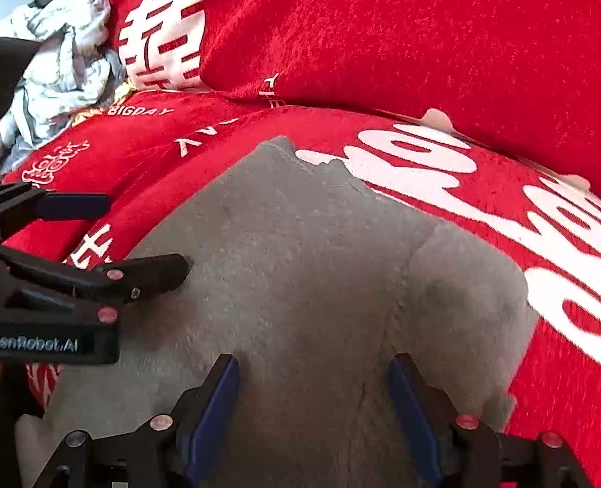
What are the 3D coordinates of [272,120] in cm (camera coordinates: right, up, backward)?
(-4.0, 17.2, -41.1)

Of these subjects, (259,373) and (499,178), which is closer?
(259,373)

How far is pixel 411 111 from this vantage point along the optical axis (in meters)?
0.351

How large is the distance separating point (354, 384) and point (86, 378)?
14.0cm

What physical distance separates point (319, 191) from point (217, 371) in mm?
140

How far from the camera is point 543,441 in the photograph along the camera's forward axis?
5.2 centimetres

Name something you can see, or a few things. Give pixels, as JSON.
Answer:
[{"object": "crumpled pale cloth", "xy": [63, 59]}]

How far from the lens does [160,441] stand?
62 millimetres

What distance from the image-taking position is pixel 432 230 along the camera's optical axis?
167mm

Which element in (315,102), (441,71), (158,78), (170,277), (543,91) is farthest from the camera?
(158,78)

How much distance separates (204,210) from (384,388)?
146 millimetres

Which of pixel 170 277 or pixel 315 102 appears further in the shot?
pixel 315 102

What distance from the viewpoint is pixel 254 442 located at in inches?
3.84

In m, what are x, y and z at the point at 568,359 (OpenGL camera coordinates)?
(0.167, -0.066, -0.131)

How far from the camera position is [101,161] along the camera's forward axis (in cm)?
40.5

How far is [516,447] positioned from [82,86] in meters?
0.874

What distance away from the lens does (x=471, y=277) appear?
135 mm

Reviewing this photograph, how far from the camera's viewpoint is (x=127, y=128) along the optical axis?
47.9 cm
